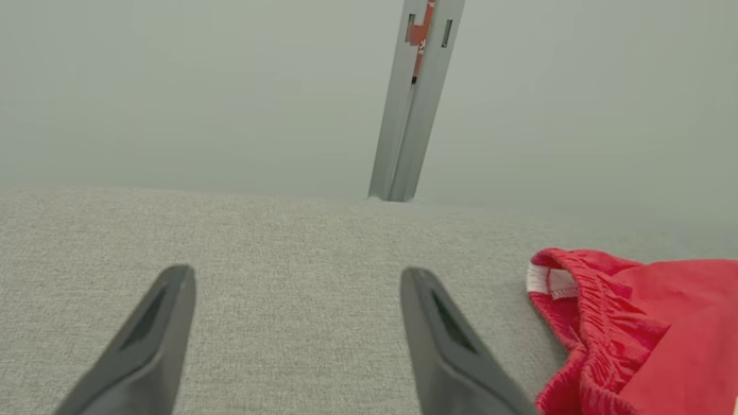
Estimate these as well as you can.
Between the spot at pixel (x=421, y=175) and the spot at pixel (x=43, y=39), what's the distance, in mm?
The spot at pixel (x=43, y=39) lies at a distance from the spot at pixel (x=421, y=175) of about 564 millimetres.
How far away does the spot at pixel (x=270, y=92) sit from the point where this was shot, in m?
The spot at pixel (x=270, y=92) lies at roughly 0.724 metres from the camera.
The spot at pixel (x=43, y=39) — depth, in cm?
Seen from the camera, the spot at pixel (x=43, y=39) lies at a depth of 63.2 centimetres.
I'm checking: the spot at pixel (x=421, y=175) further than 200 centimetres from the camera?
no
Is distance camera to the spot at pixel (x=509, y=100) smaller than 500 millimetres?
no
